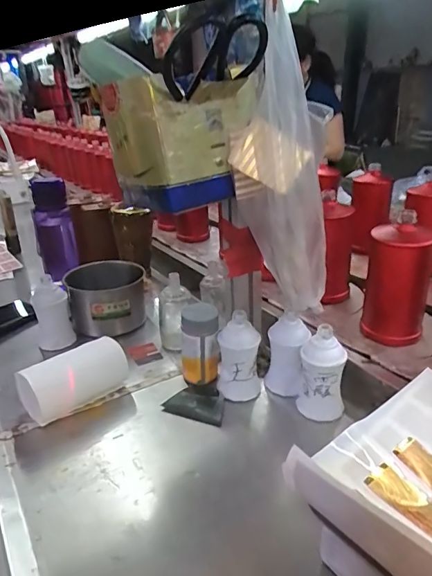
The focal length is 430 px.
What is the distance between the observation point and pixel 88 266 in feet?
2.62

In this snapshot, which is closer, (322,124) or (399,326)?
(322,124)

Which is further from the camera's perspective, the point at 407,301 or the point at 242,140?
the point at 407,301

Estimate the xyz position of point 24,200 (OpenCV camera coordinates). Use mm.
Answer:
(-713, -326, 1612)

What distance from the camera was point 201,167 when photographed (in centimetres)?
46.4

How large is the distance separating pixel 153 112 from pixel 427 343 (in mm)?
501

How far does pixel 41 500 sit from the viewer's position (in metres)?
0.44

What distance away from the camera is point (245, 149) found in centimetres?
47.9

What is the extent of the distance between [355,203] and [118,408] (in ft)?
2.18

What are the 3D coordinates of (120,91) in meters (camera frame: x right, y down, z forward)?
(-0.097, -0.198, 0.436)

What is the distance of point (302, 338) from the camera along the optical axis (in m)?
0.57

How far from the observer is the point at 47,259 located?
103.3 cm

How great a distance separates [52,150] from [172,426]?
5.946 feet

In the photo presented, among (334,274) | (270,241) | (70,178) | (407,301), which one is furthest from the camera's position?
(70,178)

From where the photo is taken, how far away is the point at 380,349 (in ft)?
2.06

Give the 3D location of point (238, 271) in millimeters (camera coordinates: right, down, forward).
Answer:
(31, -23, 595)

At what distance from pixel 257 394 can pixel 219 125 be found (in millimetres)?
347

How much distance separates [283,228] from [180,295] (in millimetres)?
221

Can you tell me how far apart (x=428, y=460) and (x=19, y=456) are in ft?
1.46

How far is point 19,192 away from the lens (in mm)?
1631

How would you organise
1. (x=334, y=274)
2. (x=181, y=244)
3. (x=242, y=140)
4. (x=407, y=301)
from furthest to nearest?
1. (x=181, y=244)
2. (x=334, y=274)
3. (x=407, y=301)
4. (x=242, y=140)

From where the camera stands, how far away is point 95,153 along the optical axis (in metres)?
1.57
